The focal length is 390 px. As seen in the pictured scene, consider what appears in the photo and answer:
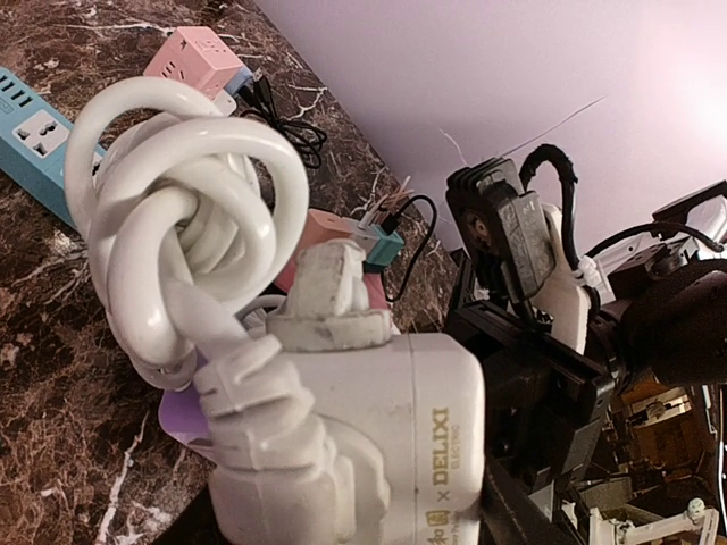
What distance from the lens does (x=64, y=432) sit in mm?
173

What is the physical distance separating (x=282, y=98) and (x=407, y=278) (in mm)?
311

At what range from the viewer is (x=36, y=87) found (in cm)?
22.4

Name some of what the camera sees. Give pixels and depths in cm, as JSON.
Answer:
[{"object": "pink cube socket", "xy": [194, 68], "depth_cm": 28.4}, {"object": "white cube socket", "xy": [398, 436], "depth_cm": 7.2}, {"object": "blue strip", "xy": [40, 136], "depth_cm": 19.2}]

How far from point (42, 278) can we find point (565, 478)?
12.36 inches

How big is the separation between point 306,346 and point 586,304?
128mm

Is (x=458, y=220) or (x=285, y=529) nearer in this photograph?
(x=285, y=529)

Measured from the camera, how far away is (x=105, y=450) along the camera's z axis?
0.187 m

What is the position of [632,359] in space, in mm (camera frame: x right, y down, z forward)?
(152, 47, 172)

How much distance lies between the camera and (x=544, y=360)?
0.494 feet

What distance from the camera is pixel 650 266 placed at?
0.205 metres

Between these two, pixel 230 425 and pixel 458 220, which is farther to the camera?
pixel 458 220

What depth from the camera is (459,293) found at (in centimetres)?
66.7

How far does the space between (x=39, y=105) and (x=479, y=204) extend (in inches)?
11.47

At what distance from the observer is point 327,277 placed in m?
0.087

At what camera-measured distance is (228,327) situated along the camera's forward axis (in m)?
0.063

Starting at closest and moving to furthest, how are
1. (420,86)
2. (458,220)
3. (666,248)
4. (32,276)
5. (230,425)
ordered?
(230,425), (458,220), (32,276), (666,248), (420,86)

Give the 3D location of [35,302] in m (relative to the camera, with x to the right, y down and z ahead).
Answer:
(-0.199, 0.018, 0.188)
